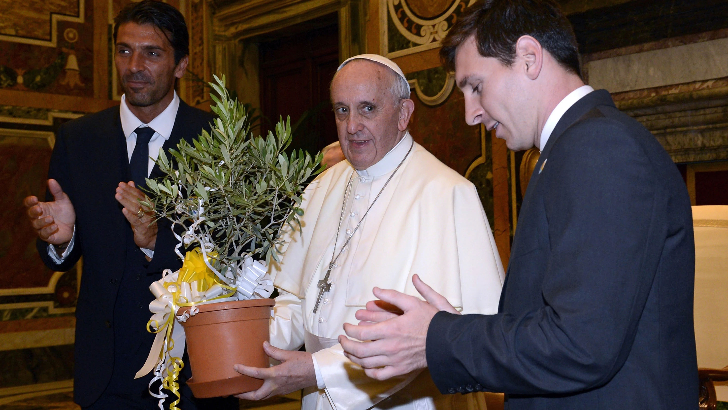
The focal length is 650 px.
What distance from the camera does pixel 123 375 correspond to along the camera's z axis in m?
2.25

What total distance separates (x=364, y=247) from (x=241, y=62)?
5.89 m

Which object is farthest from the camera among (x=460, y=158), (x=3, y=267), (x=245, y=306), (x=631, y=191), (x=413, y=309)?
(x=3, y=267)

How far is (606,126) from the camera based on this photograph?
1.17 meters

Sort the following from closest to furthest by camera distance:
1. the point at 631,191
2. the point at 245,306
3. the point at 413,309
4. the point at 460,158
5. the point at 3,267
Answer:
1. the point at 631,191
2. the point at 413,309
3. the point at 245,306
4. the point at 460,158
5. the point at 3,267

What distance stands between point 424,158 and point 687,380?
1.35m

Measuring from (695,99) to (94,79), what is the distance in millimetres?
6187

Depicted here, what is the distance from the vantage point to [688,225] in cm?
126

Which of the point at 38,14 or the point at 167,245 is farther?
the point at 38,14

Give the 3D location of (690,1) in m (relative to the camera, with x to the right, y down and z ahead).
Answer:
(2.09, -1.30, 4.17)

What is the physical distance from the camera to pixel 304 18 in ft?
22.5

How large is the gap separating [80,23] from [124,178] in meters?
5.77

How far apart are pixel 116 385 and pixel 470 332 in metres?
1.50

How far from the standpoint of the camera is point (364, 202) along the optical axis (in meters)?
2.48

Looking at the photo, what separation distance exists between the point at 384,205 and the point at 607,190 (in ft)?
4.35

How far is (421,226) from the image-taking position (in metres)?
2.21

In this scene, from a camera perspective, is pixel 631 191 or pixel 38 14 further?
pixel 38 14

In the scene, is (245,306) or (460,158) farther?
(460,158)

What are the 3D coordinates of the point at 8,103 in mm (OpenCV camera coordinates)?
(-3763, -1077, 6902)

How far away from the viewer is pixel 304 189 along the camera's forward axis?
2.79m

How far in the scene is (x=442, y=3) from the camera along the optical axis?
17.8 feet

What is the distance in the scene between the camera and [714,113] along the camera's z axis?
4.29m

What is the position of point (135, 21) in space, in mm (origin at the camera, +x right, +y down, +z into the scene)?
(-917, -736, 2615)
